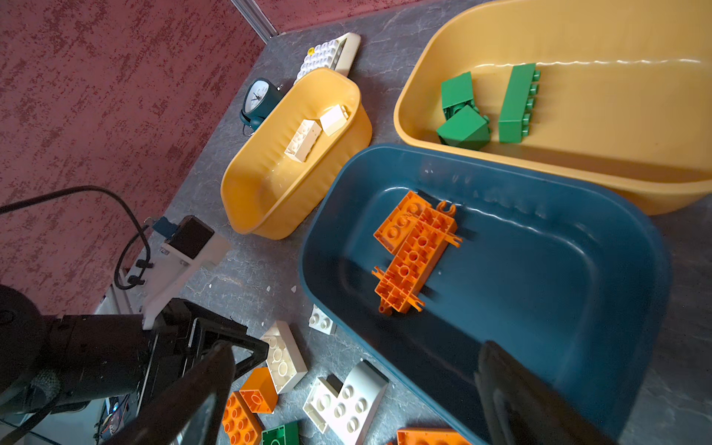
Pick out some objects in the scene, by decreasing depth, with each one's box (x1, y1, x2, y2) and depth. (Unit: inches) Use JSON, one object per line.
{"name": "alarm clock", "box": [240, 78, 284, 131], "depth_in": 18.9}
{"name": "white keyboard", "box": [295, 33, 361, 83], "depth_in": 17.9}
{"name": "yellow plastic bin", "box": [221, 68, 372, 240], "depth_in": 17.2}
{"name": "white toy brick", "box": [284, 119, 322, 162], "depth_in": 15.7}
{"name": "white toy brick", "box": [319, 105, 348, 136], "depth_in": 15.4}
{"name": "white toy brick", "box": [309, 304, 336, 335], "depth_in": 11.3}
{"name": "orange toy brick", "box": [222, 392, 262, 445], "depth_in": 11.1}
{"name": "orange toy brick", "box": [374, 191, 432, 254], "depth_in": 10.7}
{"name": "green toy brick", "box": [441, 72, 479, 120], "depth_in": 10.7}
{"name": "white toy brick", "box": [303, 378, 337, 434], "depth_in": 9.9}
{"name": "green toy brick", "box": [437, 105, 491, 150], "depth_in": 9.8}
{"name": "orange toy brick", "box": [372, 212, 462, 315], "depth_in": 9.4}
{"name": "green toy brick", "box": [499, 63, 541, 143], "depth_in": 9.0}
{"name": "white toy brick", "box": [328, 360, 388, 445], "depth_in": 8.9}
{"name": "dark blue plastic bin", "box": [299, 145, 671, 444], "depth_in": 7.6}

